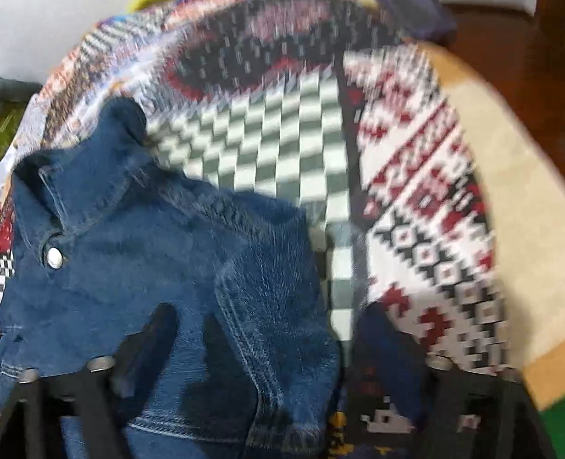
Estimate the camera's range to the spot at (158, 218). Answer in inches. ~7 in.
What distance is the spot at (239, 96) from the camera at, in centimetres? ~22 cm.
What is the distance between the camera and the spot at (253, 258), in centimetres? ~12 cm.
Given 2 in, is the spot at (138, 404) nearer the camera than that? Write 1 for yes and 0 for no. 0
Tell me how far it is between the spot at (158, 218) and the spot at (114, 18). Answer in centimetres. ~63 cm.
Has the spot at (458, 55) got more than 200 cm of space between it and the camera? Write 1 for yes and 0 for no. 0
